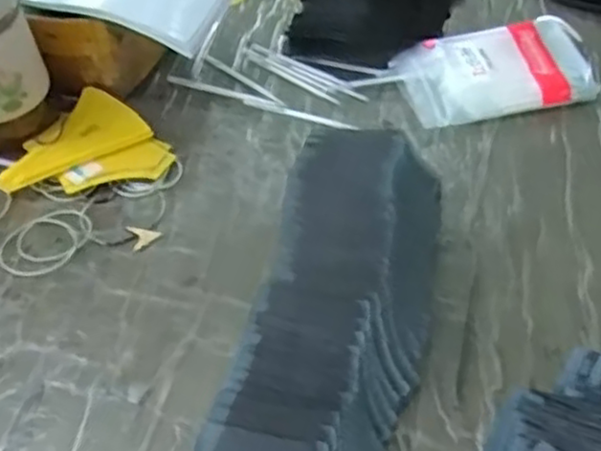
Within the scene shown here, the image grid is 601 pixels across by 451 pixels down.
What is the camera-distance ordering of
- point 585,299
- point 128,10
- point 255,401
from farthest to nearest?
point 128,10 → point 585,299 → point 255,401

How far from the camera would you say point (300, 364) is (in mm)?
442

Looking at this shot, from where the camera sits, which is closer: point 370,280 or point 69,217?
point 370,280

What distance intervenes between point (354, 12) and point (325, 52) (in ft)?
0.152

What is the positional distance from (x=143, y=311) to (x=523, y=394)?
258mm

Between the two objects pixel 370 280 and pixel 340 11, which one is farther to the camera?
pixel 340 11

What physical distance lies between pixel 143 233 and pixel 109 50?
17.4 centimetres

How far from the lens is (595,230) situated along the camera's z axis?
20.53 inches

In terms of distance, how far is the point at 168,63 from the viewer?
0.674 metres

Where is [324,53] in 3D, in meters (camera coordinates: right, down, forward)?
(0.023, -0.162, 0.659)

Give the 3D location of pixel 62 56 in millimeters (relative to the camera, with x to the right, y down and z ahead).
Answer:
(-202, -143, 610)

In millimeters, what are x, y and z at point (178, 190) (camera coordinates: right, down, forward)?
(-97, -29, 573)

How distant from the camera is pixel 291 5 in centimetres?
72.5

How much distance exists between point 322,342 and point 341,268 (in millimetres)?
50

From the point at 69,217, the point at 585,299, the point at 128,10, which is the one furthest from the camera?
the point at 128,10

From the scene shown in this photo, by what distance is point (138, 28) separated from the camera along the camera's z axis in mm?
571

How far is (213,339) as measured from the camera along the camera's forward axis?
1.581 ft

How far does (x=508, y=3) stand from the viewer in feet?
2.350

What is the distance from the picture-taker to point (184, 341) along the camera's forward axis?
1.579 feet

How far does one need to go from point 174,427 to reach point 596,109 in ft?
1.432

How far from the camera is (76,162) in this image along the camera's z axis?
57.8 cm

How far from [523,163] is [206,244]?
26.4 centimetres

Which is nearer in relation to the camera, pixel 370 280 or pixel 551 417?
pixel 551 417
